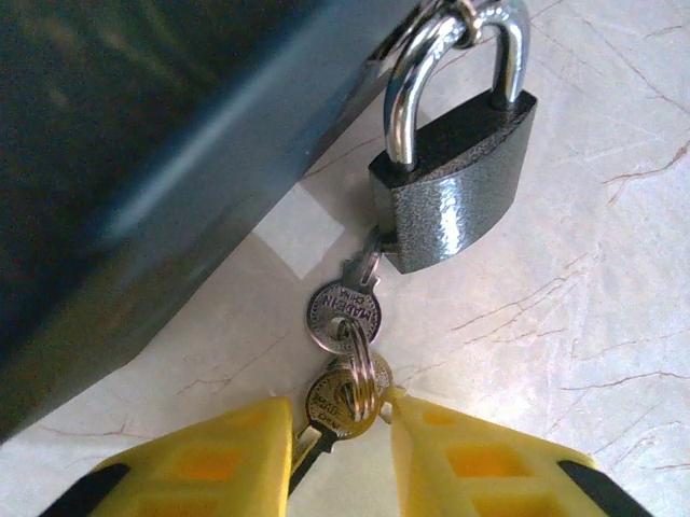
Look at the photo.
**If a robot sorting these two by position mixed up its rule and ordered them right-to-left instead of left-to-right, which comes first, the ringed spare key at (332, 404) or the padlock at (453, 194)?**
the padlock

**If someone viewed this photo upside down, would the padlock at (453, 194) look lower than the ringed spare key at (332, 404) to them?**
yes

